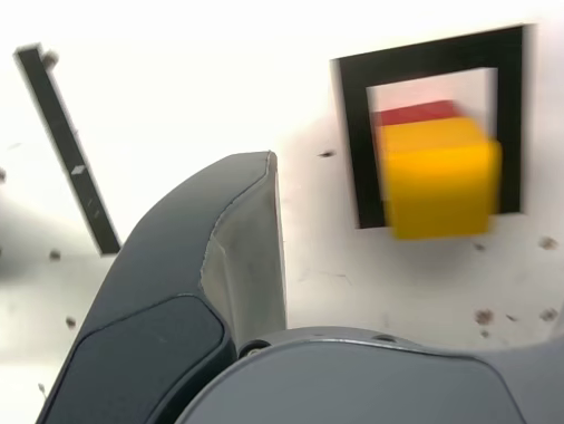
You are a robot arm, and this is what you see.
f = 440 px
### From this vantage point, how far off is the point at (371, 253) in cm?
about 28.7 centimetres

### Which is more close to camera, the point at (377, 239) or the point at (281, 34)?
the point at (281, 34)

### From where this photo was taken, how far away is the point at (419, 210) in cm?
about 17.6 centimetres

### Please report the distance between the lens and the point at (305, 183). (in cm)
about 27.0 centimetres

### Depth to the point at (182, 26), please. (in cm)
about 23.7 centimetres

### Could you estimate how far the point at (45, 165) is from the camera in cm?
about 29.2 centimetres

